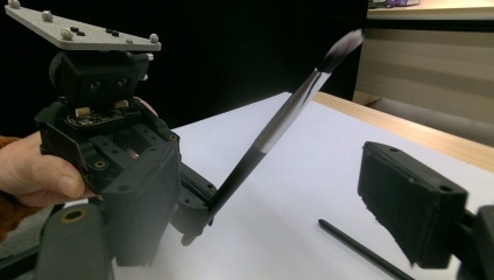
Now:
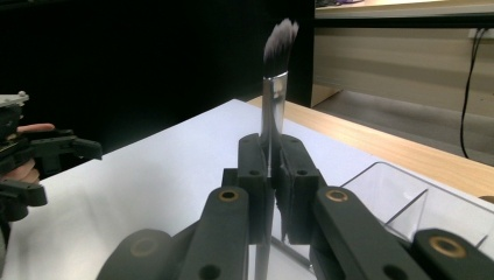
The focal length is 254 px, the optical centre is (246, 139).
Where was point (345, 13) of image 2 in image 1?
[399, 15]
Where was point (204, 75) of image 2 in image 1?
[248, 68]
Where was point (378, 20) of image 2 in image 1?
[443, 22]
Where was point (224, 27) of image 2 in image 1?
[274, 20]
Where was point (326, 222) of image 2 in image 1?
on the gripper
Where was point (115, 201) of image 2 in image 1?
hidden
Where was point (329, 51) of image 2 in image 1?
[373, 56]
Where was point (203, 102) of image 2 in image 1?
[244, 96]
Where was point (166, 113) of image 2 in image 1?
[206, 104]
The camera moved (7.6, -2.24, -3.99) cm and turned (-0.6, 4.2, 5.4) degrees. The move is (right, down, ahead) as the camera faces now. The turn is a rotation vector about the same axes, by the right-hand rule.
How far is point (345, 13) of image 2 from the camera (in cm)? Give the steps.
Same point in image 1: (399, 15)
Lens distortion: small
With the camera's turn undone = (399, 15) rotated by (0.6, -4.2, -5.4) degrees = (364, 4)
Disparity in x = 364 - 345 = 19 px
Pixels from centre = 364 - 246 = 118 px
Depth = (focal length × move right - pixels from centre × move ahead) / disparity = (254 × 7.6 - 118 × (-3.99)) / 19 = (1930.4 - (-470.82)) / 19 = 2401.22 / 19 = 126.4 cm
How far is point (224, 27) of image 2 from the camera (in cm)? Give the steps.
Same point in image 1: (274, 20)
Lens distortion: small
With the camera's turn undone = (274, 20) rotated by (0.6, -4.2, -5.4) degrees = (244, 16)
Disparity in x = 244 - 224 = 20 px
Pixels from centre = 244 - 246 = -2 px
Depth = (focal length × move right - pixels from centre × move ahead) / disparity = (254 × 7.6 - (-2) × (-3.99)) / 20 = (1930.4 - 7.98) / 20 = 1922.42 / 20 = 96.1 cm
